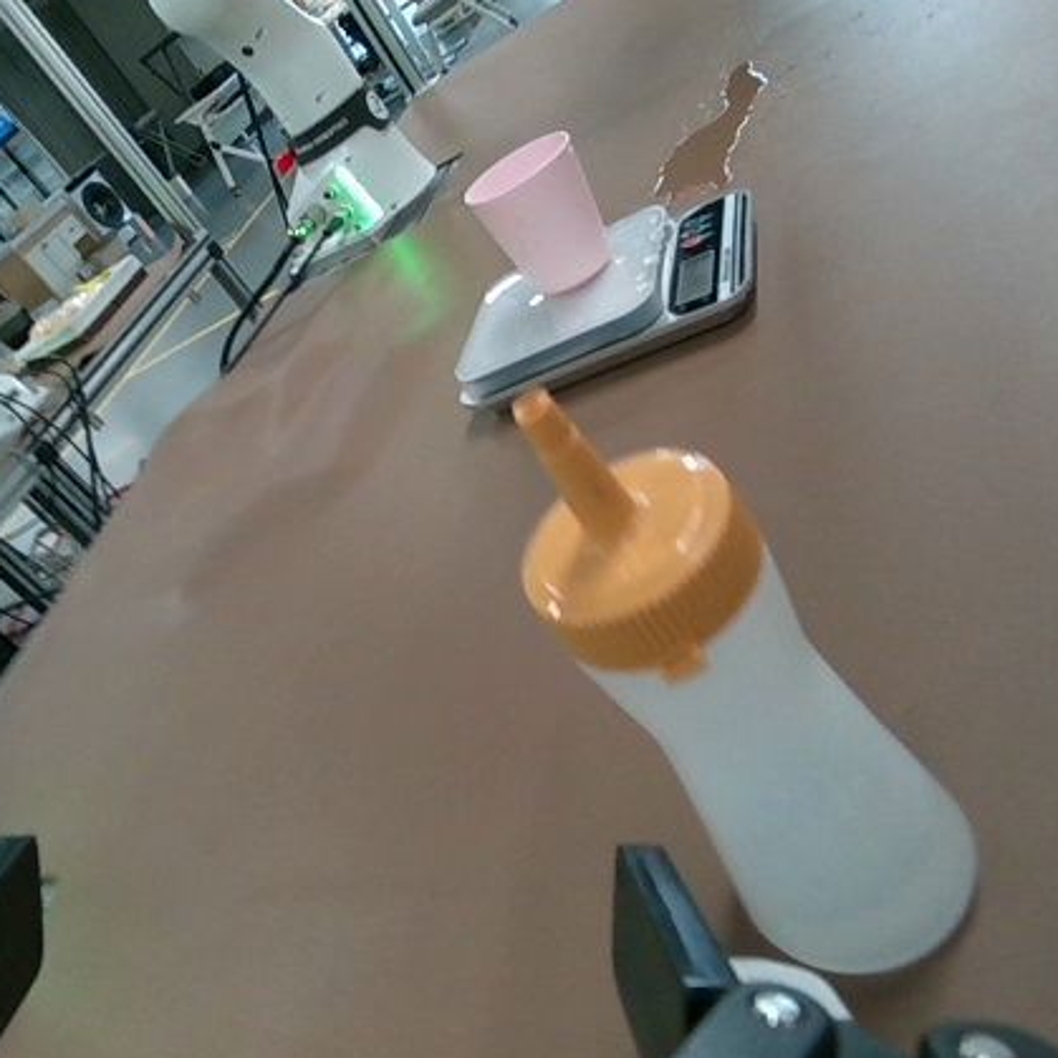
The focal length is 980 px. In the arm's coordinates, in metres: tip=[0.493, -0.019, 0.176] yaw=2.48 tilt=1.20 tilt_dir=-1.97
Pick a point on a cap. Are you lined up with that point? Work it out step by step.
Cap: at (642, 564)
Going straight down, the gripper lands: below the picture
Offset right in the picture ≈ 0.062 m
Offset up in the picture ≈ 0.061 m
Picture right, in the arm's axes = (cos(yaw), sin(yaw)) = (cos(2.48), sin(2.48)) = (-0.789, 0.614)
Picture up, in the arm's axes = (-sin(yaw), cos(yaw)) = (-0.614, -0.789)
Move = offset right × picture right + offset up × picture up = 0.062 × (-0.789, 0.614) + 0.061 × (-0.614, -0.789) = (-0.086, -0.010) m
Target = tip + move = (0.493, -0.019) + (-0.086, -0.010) = (0.407, -0.029) m
Distance to move = √((-0.086)² + (-0.010)²) = 0.087 m
Lined up (within 0.02 m)? 0.087 ≥ 0.02, so no
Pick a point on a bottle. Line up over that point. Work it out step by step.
Bottle: at (844, 849)
Going straight down, the gripper lands: below the picture
Offset right in the picture ≈ 0.064 m
Offset up in the picture ≈ 0.058 m
Picture right, in the arm's axes = (cos(yaw), sin(yaw)) = (cos(2.48), sin(2.48)) = (-0.789, 0.614)
Picture up, in the arm's axes = (-sin(yaw), cos(yaw)) = (-0.614, -0.789)
Move = offset right × picture right + offset up × picture up = 0.064 × (-0.789, 0.614) + 0.058 × (-0.614, -0.789) = (-0.086, -0.006) m
Target = tip + move = (0.493, -0.019) + (-0.086, -0.006) = (0.407, -0.025) m
Distance to move = √((-0.086)² + (-0.006)²) = 0.086 m
Lined up to begin with (within 0.02 m)? 0.086 ≥ 0.02, so no
